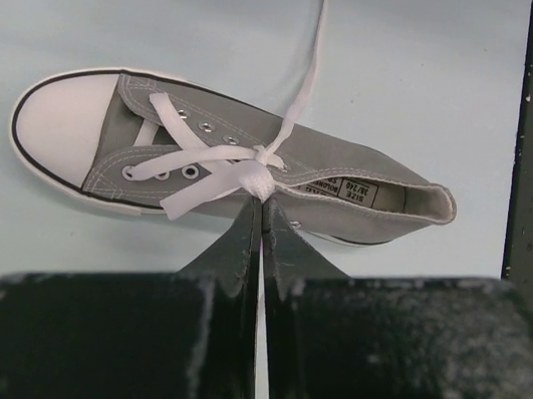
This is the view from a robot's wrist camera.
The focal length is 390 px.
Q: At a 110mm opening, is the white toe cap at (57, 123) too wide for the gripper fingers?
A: No
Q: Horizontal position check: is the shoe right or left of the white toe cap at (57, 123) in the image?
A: Right
